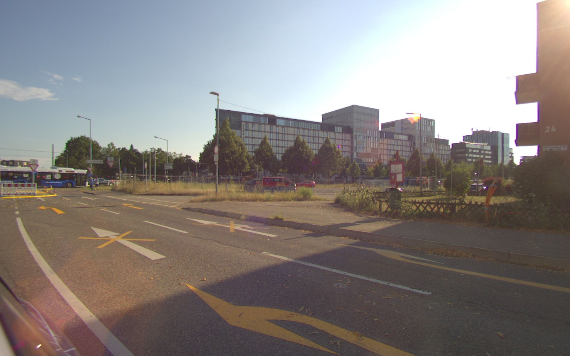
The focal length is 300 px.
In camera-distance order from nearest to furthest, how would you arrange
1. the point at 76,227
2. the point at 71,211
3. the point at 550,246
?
the point at 550,246, the point at 76,227, the point at 71,211

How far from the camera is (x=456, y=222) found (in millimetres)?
9399

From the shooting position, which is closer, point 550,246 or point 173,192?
point 550,246

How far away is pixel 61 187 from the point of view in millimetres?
45051

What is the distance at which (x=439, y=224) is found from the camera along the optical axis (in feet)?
30.0

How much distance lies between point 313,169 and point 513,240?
229 ft

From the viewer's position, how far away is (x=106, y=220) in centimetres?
1033

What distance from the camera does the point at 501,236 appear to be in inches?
281

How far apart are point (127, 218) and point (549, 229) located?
1299 cm

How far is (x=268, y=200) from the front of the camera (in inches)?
771

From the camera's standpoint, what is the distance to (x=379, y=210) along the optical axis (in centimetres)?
1161

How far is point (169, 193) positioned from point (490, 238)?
2822cm

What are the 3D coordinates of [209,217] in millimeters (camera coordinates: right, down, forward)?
(-2701, 1506, 11253)

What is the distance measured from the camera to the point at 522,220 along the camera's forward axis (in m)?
8.50

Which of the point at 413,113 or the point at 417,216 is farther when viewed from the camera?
the point at 413,113

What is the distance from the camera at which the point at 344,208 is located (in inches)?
586

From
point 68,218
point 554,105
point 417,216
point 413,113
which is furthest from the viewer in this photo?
point 413,113

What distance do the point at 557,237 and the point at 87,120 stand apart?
49.5 metres

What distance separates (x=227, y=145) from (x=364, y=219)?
56.3 meters

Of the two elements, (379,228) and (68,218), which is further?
(68,218)

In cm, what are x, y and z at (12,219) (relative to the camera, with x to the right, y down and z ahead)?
(-972, 151, 1075)

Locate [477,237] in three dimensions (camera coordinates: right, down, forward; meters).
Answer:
(4.69, 1.40, 7.04)

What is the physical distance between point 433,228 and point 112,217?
36.9 feet
